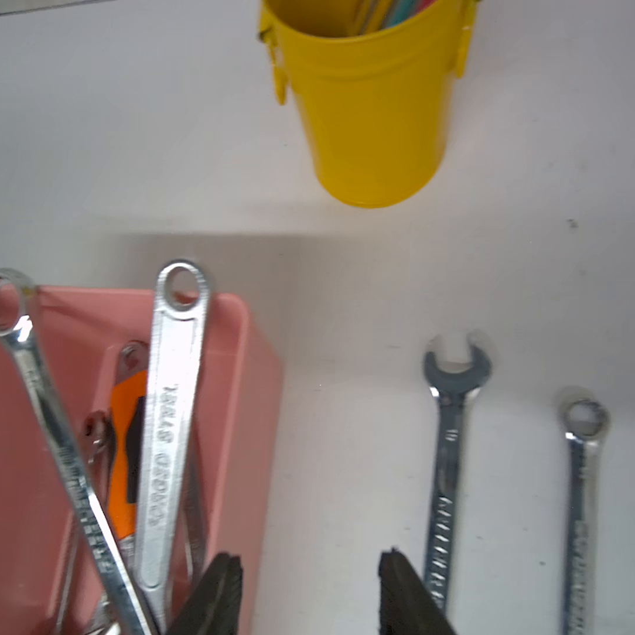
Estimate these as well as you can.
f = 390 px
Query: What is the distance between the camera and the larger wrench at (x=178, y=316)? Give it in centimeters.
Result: About 18.1 centimeters.
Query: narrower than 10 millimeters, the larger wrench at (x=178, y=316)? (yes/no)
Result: no
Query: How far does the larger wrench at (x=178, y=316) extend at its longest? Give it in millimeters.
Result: I'd guess 173 millimeters.
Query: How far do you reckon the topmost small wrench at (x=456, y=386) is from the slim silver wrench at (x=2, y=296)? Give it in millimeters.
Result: Roughly 256 millimeters.
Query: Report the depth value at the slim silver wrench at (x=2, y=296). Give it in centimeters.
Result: Looks like 21.3 centimeters.
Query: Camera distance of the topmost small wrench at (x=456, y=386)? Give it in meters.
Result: Its depth is about 0.228 meters.
